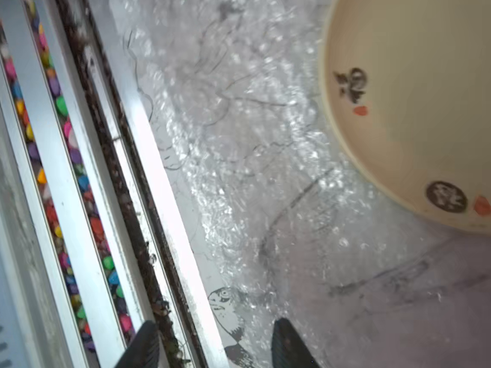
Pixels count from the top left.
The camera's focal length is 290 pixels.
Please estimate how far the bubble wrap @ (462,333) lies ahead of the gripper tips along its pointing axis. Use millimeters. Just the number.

35

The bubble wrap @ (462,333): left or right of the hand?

right

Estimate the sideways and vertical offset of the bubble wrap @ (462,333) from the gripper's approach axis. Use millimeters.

right 124 and down 44

